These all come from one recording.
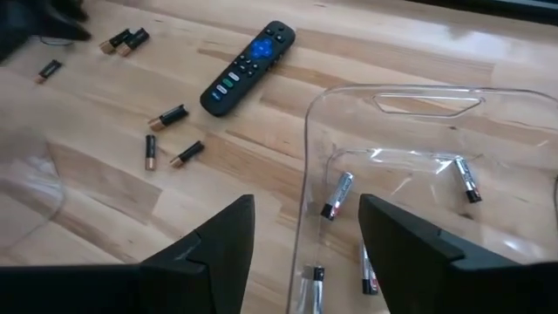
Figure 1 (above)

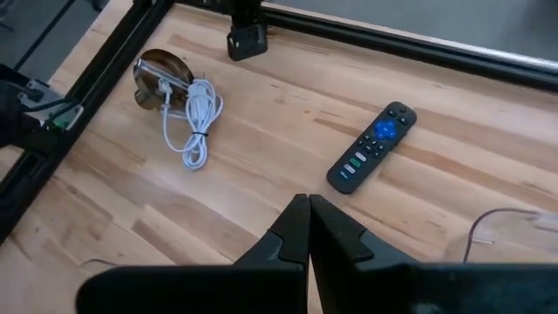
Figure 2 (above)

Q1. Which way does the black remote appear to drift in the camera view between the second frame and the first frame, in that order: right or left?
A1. Left.

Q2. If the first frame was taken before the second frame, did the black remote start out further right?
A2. No.

